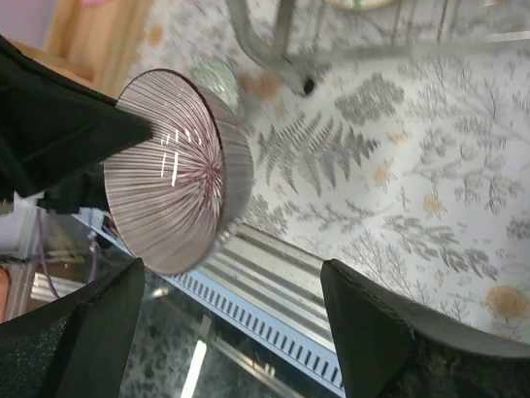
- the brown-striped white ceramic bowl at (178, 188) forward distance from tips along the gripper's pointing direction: 3.3 inches
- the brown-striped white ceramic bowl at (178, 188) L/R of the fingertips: left
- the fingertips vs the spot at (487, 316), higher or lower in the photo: higher
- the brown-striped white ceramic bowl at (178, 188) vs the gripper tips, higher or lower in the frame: higher
